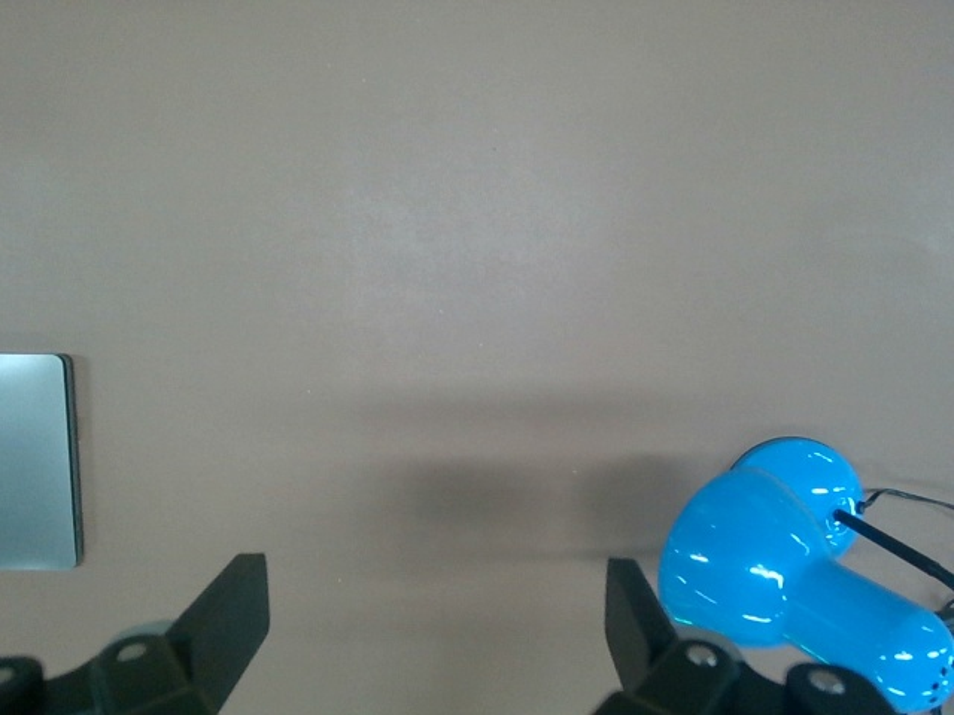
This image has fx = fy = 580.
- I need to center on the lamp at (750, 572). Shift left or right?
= right
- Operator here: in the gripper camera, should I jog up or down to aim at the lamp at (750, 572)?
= down
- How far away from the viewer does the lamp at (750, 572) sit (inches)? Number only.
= 13.0
